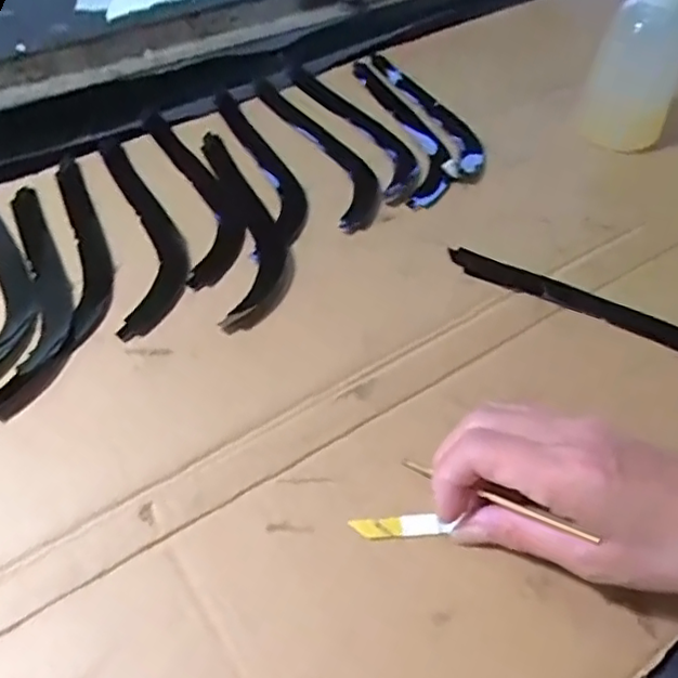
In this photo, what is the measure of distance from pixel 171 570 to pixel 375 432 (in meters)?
0.119

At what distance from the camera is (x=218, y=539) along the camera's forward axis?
12.20 inches

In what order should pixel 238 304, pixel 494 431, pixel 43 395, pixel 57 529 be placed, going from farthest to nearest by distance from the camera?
pixel 238 304, pixel 43 395, pixel 57 529, pixel 494 431

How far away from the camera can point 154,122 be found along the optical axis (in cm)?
53.3

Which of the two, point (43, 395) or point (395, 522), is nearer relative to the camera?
point (395, 522)

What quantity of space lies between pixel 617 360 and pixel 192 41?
0.426 metres

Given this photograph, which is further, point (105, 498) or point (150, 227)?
point (150, 227)

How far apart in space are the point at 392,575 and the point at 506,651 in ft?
0.187

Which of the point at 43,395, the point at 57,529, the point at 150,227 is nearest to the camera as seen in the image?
the point at 57,529

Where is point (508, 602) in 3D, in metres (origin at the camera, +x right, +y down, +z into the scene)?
(0.076, 0.118, 0.295)

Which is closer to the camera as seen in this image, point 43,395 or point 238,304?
point 43,395

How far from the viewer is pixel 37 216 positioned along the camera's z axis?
0.463 m

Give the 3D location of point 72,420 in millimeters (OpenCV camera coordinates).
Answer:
(-142, 43, 351)

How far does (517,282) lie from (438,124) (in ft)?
0.618

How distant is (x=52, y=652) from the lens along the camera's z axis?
0.917 feet

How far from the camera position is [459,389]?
1.184 ft

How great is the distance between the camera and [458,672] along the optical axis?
0.279 metres

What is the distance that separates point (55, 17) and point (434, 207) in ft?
1.723

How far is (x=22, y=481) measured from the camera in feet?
1.087

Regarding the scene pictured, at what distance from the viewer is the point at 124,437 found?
343mm

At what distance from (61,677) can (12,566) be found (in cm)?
5.6

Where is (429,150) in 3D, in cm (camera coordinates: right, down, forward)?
(7.0, -14.7, 51.3)

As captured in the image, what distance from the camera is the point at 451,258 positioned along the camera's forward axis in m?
0.429
